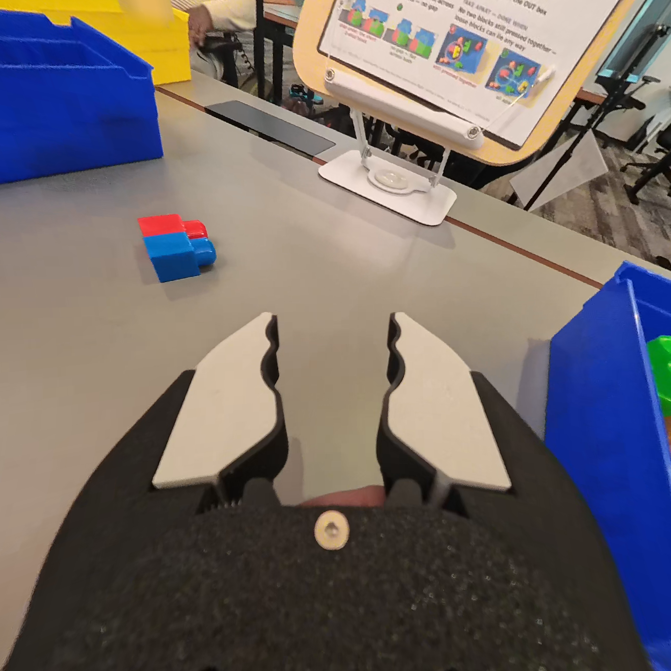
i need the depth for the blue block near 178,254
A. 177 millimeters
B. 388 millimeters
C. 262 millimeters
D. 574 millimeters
C

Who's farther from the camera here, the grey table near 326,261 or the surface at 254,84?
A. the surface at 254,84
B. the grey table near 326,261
A

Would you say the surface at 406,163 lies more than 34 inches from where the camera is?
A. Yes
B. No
B

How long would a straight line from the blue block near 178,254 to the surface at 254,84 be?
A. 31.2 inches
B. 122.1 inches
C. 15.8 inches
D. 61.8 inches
B

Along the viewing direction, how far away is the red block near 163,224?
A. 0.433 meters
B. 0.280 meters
B

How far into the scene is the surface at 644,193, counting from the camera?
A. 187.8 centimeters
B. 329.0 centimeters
B

